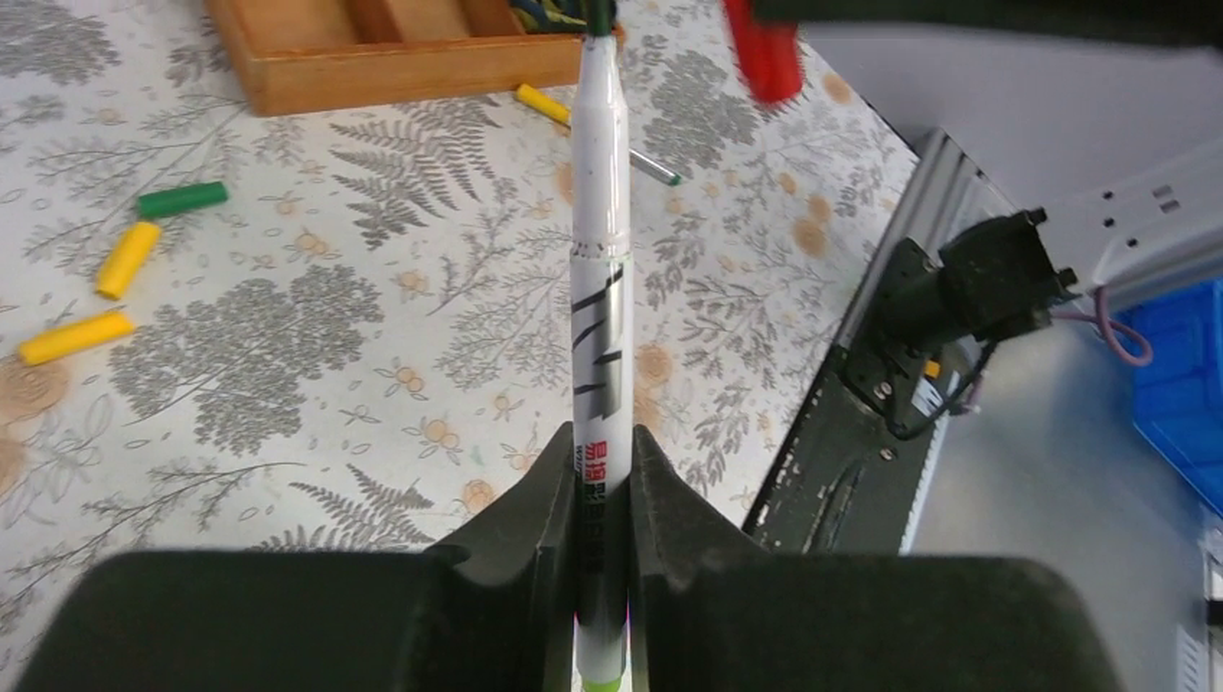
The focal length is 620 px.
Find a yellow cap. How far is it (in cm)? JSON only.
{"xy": [137, 241], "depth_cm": 30.9}
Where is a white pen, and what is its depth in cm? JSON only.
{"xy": [600, 263], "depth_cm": 9.2}
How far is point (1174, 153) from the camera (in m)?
0.633
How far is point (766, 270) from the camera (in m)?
0.518
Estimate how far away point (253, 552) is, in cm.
3.4
